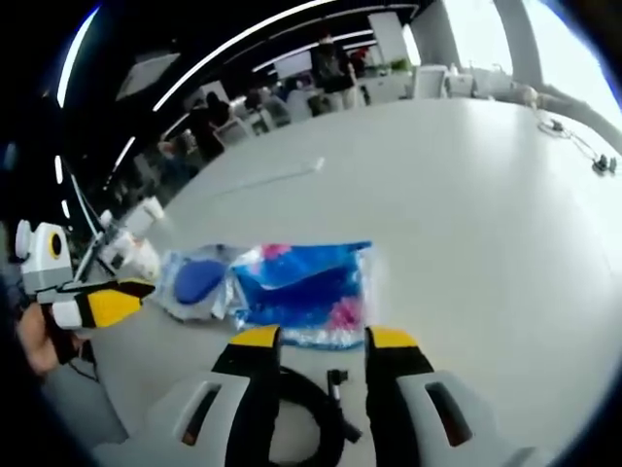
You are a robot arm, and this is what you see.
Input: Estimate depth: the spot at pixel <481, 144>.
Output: about 28.2 cm
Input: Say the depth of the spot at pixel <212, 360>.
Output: about 16.4 cm
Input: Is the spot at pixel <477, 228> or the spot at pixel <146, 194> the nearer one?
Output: the spot at pixel <477, 228>
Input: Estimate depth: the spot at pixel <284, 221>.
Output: about 29.3 cm
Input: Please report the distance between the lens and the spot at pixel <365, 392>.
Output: about 11.3 cm
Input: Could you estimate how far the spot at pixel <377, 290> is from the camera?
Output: about 17.1 cm
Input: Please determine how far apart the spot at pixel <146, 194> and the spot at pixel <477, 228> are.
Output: about 496.6 cm
